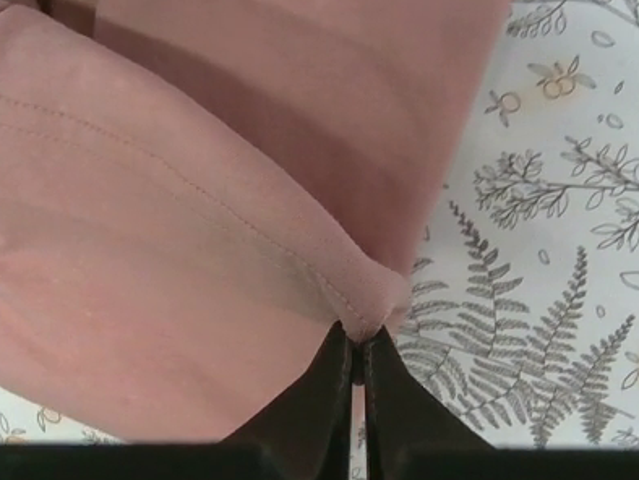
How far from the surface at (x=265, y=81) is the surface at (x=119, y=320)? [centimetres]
9
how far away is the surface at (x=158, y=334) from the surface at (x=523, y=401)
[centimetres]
12
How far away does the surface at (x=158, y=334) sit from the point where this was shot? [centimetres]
21
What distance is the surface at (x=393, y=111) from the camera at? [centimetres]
19
